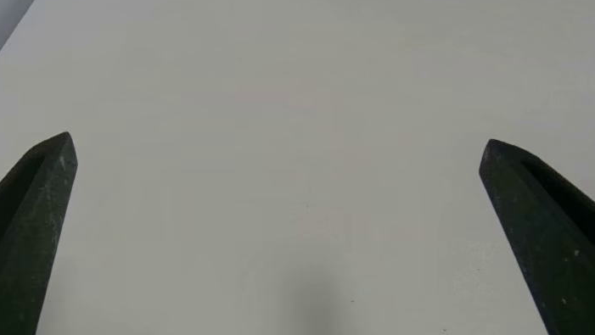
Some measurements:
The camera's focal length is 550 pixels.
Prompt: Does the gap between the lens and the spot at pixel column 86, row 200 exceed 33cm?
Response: No.

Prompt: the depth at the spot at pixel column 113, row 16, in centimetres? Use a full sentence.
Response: The spot at pixel column 113, row 16 lies at roughly 36.7cm from the camera.

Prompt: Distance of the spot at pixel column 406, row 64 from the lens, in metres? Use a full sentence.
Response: The estimated depth of the spot at pixel column 406, row 64 from the camera is 0.304m.

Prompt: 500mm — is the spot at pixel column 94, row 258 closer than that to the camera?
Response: Yes.

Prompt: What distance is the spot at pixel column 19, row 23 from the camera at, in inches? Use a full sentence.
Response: The camera sees the spot at pixel column 19, row 23 at a depth of 14.7in.

